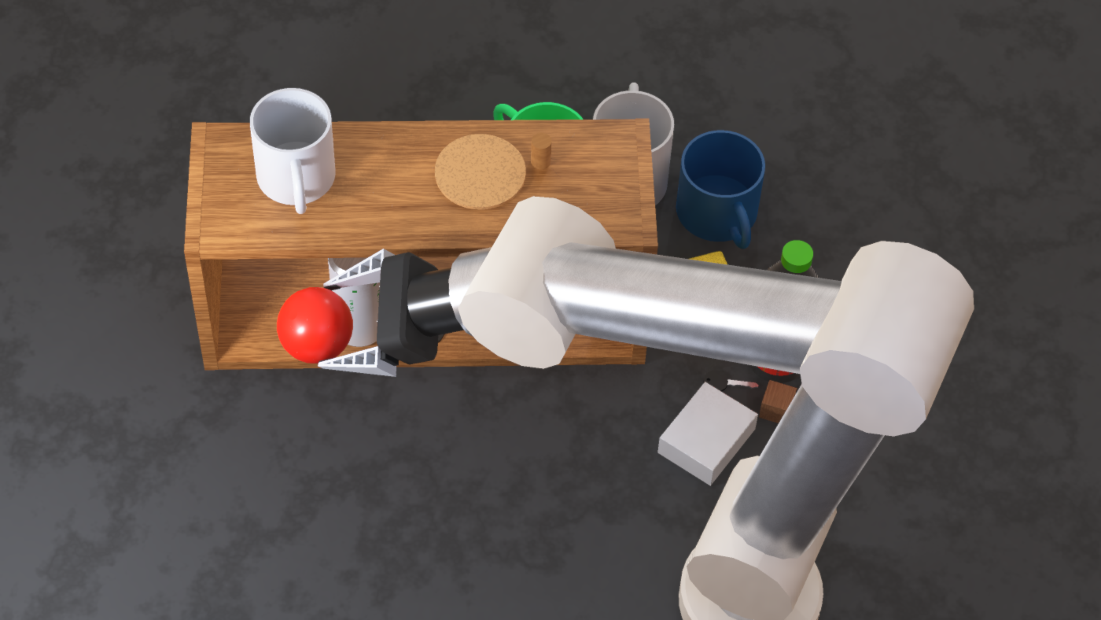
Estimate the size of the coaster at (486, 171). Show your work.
Real size ≈ 8.8 cm
Opposite edges: (435, 171), (525, 171)
Size in pixels = 525 - 435 = 90 px
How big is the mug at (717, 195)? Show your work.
Real size ≈ 11.8 cm
Opposite edges: (710, 240), (728, 131)
Size in pixels = sqrt((728 - 710)^2 + (240 - 131)^2) = 110 px
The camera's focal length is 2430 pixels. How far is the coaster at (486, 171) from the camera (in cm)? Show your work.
Distance from the camera = focal length * real size / size in pixels = 2430 * 8.8 / 90 = 237.6 cm
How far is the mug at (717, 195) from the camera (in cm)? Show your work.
Distance from the camera = focal length * real size / size in pixels = 2430 * 11.8 / 110 = 260.7 cm
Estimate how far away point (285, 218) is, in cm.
234.6
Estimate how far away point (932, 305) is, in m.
1.89
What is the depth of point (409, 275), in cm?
223.5
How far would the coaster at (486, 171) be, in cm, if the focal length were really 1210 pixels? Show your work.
Distance from the camera = focal length * real size / size in pixels = 1210 * 8.8 / 90 = 118.3 cm
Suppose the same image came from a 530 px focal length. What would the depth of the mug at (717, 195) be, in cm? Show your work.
Distance from the camera = focal length * real size / size in pixels = 530 * 11.8 / 110 = 56.9 cm
